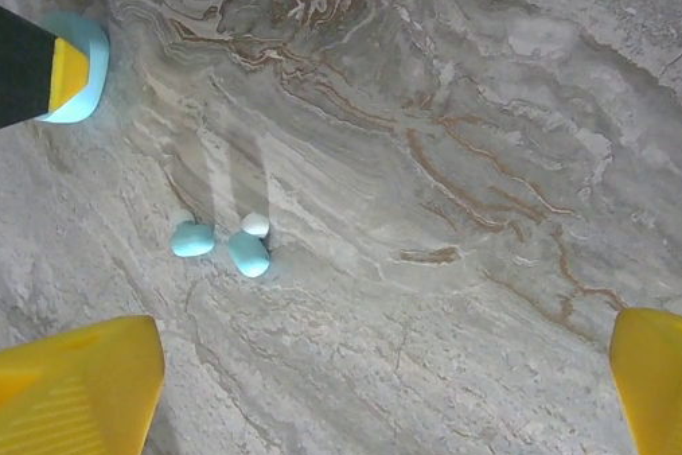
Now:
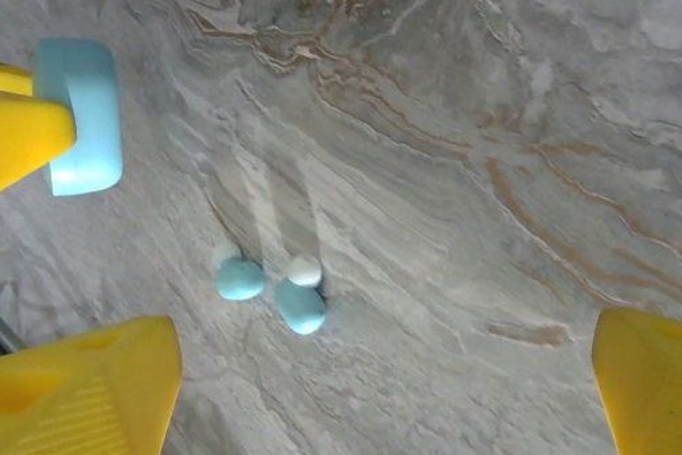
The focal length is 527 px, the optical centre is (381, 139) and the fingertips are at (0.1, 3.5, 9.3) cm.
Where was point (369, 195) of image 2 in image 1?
[315, 162]
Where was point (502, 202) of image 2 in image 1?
[416, 160]
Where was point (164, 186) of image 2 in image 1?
[123, 168]
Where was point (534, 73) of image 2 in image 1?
[442, 70]
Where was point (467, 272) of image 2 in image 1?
[388, 215]
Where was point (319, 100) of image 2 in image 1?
[281, 90]
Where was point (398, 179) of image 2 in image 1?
[339, 148]
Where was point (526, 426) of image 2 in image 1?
[426, 329]
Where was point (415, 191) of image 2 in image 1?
[352, 156]
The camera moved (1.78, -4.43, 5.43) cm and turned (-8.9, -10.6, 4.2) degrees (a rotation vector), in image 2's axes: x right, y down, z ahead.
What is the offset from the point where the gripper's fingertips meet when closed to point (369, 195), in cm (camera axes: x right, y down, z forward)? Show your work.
Same point in image 1: (315, 162)
Lens distortion: small
Corrected for the turn = (315, 162) rotated by (8.9, 10.6, -4.2) degrees = (412, 81)
Disparity in y = 81 - 195 = -114 px
Pixels from centre = 81 - 139 = -58 px
Depth = (focal length * move down - pixels from centre * move ahead) / disparity = (527 * (-4.43) - (-58) * 5.43) / (-114) = (-2334.61 - (-314.94)) / (-114) = -2019.67 / (-114) = 17.7 cm
Right of the camera = (x - centre x) * depth / focal length = (369 - 381) * 17.7 / 527 = -0.4 cm
Down from the camera = (y - centre y) * depth / focal length = (195 - 139) * 17.7 / 527 = 1.9 cm
Offset = (right, down, depth) - fingertips = (-0.4, 1.9, 17.7) - (0.1, 3.5, 9.3) = (-0.5, -1.6, 8.4) cm
Would the fingertips close on that exact spot? no
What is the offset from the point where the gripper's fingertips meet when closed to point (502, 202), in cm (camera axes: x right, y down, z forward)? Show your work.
Same point in image 1: (416, 160)
Lens distortion: small
Corrected for the turn = (416, 160) rotated by (8.9, 10.6, -4.2) degrees = (515, 71)
Disparity in y = 71 - 202 = -131 px
Pixels from centre = 71 - 139 = -68 px
Depth = (focal length * move down - pixels from centre * move ahead) / disparity = (527 * (-4.43) - (-68) * 5.43) / (-131) = (-2334.61 - (-369.24)) / (-131) = -1965.37 / (-131) = 15.0 cm
Right of the camera = (x - centre x) * depth / focal length = (502 - 381) * 15.0 / 527 = 3.4 cm
Down from the camera = (y - centre y) * depth / focal length = (202 - 139) * 15.0 / 527 = 1.8 cm
Offset = (right, down, depth) - fingertips = (3.4, 1.8, 15.0) - (0.1, 3.5, 9.3) = (3.3, -1.7, 5.7) cm
Would the fingertips close on that exact spot? no
